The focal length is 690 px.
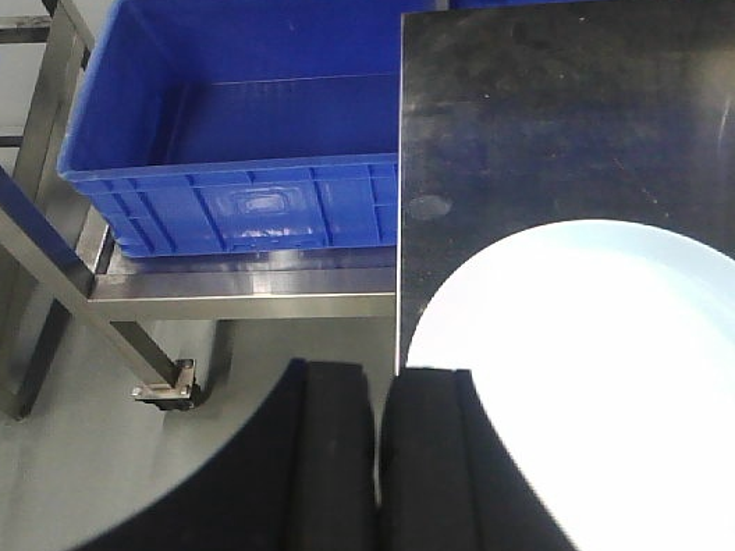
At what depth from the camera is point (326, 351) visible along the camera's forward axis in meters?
1.24

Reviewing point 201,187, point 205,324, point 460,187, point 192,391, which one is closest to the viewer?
point 460,187

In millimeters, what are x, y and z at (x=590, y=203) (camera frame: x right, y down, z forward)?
(123, -40, 382)

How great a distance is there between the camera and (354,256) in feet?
2.81

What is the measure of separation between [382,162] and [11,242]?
410 mm

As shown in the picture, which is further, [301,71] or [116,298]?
[301,71]

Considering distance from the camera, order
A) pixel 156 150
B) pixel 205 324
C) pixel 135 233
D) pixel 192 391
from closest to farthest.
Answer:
pixel 135 233, pixel 156 150, pixel 192 391, pixel 205 324

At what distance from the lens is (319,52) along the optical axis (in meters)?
0.99

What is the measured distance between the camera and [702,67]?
42.7cm

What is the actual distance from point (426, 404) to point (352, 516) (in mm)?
24

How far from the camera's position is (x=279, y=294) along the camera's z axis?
0.84 meters

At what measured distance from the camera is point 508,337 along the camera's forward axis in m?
0.34

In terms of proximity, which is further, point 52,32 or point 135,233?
point 52,32

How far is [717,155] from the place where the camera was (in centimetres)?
39.0

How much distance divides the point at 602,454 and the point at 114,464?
1042 mm

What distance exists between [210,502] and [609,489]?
10.19 inches

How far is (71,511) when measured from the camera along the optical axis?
1.14m

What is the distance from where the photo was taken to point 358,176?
74.3 cm

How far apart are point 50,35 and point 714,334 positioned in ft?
4.48

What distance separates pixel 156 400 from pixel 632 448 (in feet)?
3.17

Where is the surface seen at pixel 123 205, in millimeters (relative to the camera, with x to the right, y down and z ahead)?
(-283, -82, 800)

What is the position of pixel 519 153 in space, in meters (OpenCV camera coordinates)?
(0.090, -0.072, 0.406)
